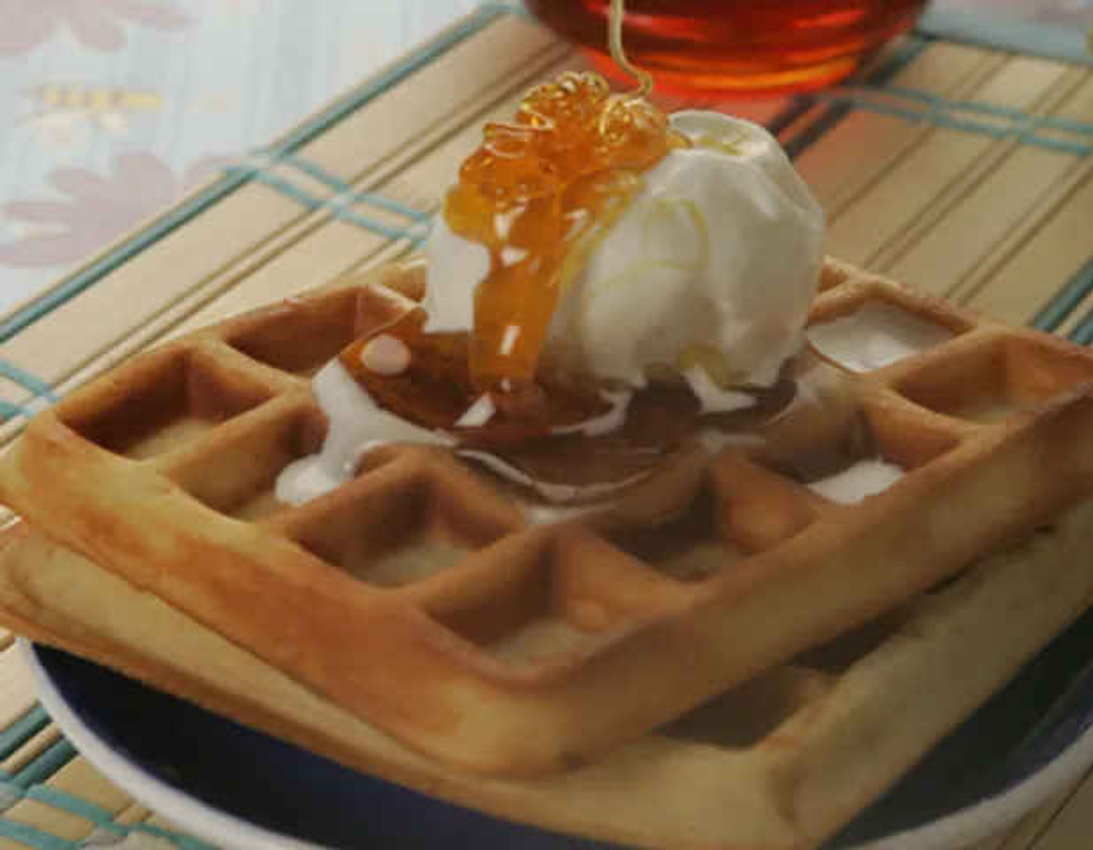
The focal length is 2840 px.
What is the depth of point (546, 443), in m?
0.378
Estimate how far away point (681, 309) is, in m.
0.375
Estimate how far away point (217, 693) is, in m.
0.360
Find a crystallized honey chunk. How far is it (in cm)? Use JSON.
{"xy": [548, 208], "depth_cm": 37.4}
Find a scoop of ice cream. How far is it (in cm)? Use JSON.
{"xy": [679, 268], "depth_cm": 37.3}
